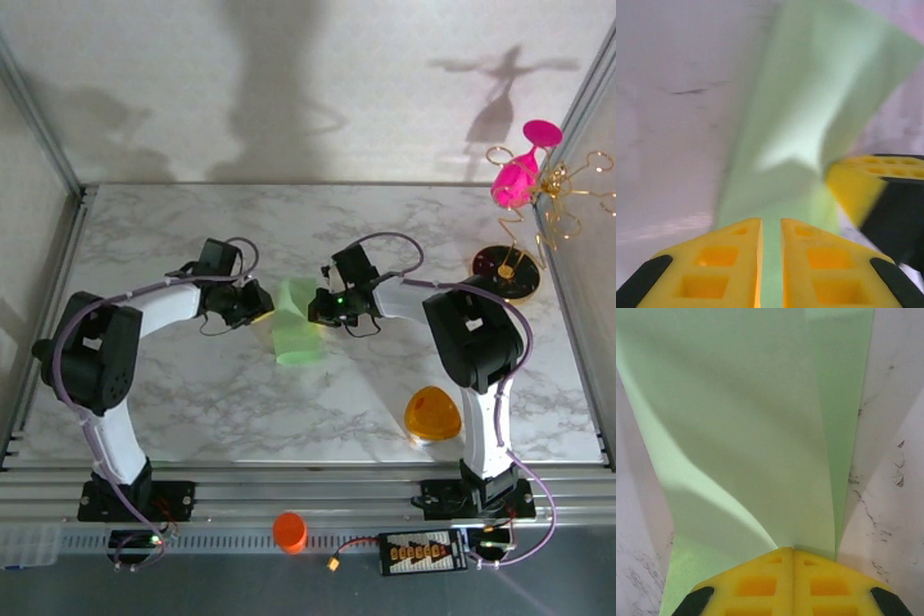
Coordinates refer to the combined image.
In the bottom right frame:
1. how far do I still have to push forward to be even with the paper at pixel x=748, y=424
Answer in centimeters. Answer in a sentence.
To be level with the paper at pixel x=748, y=424, the gripper must still advance 2.1 centimeters.
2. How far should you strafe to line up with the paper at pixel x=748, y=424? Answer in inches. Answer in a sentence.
The left/right displacement of the paper at pixel x=748, y=424 relative to the tool tip is 0.7 inches left.
